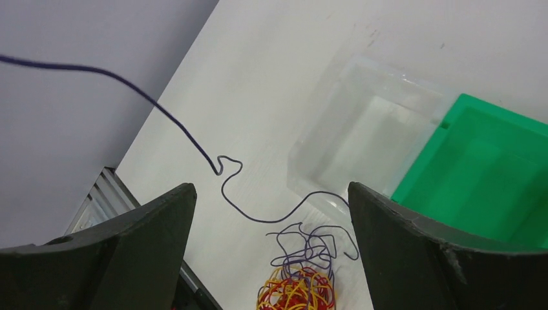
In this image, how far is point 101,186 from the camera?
23.93 inches

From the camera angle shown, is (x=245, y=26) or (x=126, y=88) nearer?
(x=245, y=26)

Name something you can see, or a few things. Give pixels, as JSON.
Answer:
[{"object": "clear bin", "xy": [369, 135]}]

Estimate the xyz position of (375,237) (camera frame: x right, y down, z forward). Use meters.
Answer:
(0.041, 0.032, 0.110)

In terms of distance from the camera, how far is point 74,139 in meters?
0.545

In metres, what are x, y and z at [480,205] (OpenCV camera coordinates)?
(0.226, 0.053, 0.300)

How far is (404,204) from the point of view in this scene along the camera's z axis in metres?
0.332

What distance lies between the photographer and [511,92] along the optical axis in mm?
310

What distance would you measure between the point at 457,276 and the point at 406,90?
288 millimetres

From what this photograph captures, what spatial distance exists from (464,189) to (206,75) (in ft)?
1.476

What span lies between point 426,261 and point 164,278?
92 mm

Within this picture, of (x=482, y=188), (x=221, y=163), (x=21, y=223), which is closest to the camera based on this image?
(x=482, y=188)

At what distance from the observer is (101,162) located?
0.611m

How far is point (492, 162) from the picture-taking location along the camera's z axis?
0.996 ft

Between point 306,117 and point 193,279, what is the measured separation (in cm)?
31.7

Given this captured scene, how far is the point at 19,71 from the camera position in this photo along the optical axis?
43.2cm

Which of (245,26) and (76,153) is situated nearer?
(245,26)

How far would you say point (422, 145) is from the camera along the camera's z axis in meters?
0.270
